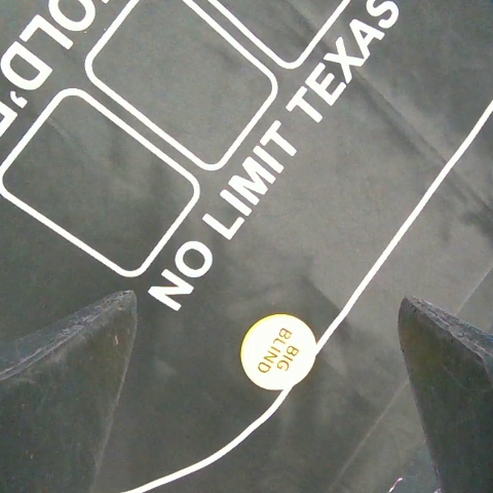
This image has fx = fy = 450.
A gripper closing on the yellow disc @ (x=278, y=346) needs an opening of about 5.1 centimeters.
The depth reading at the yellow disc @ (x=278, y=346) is 29.4 centimeters.
